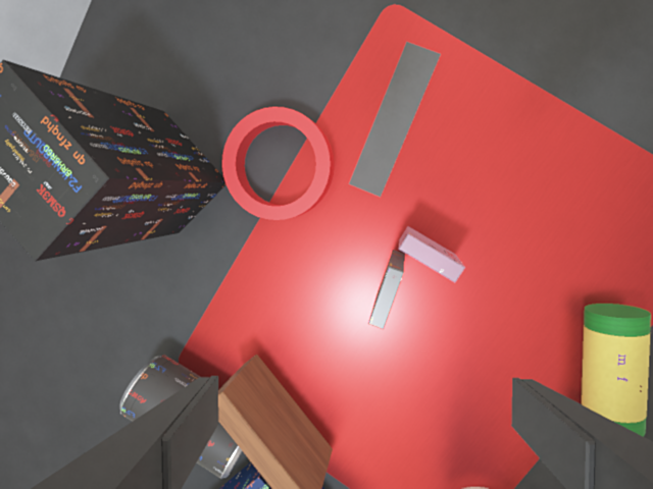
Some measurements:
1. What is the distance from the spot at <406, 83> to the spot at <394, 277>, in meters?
0.18
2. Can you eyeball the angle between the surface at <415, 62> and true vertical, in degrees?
90
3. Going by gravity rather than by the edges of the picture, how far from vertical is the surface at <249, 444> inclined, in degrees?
90
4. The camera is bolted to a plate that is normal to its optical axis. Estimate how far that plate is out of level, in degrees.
12
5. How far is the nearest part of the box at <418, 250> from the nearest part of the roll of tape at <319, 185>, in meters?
0.08
